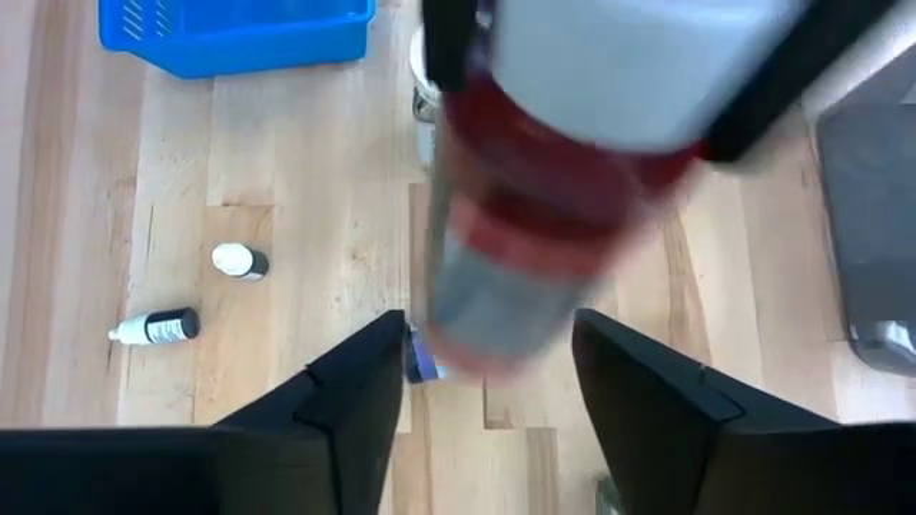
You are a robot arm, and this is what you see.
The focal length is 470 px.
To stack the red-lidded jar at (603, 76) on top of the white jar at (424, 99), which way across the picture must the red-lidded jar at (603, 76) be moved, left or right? left
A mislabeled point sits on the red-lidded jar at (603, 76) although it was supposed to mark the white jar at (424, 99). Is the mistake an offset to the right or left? right
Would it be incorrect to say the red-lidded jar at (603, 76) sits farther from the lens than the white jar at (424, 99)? yes
